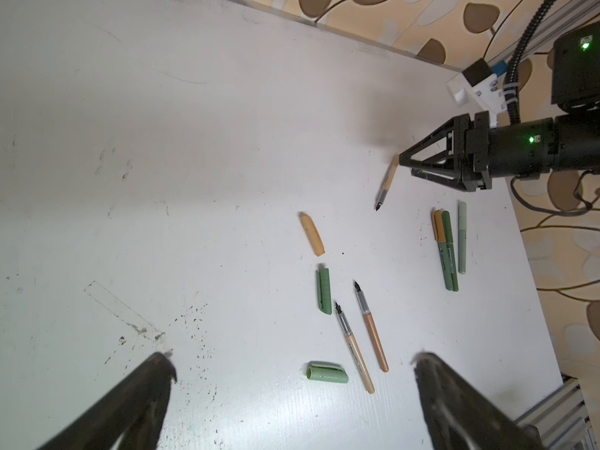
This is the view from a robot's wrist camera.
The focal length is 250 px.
In image terms, the vertical direction the pale mint cap @ x=327, y=372 must move to reach the short dark green cap @ x=323, y=290 is up.
The correct sideways move for the gripper to avoid the pale mint cap @ x=327, y=372 is to the left.
Direction to move the gripper sideways, away from the short dark green cap @ x=323, y=290: left.
